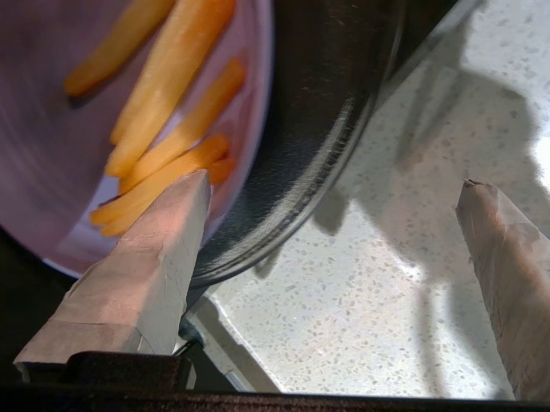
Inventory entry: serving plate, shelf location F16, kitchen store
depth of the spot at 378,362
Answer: 0.220 m
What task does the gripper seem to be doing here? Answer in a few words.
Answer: Handling a plate of food
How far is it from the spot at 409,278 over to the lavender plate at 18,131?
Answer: 0.222 m
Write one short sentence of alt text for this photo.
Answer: Two taped gripper fingers reach over a speckled counter, one of them at the edge of a plate of fries.
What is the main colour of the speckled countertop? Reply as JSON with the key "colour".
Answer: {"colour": "white"}
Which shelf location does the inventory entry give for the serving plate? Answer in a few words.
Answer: F16
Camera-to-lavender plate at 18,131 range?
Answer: 0.201 m
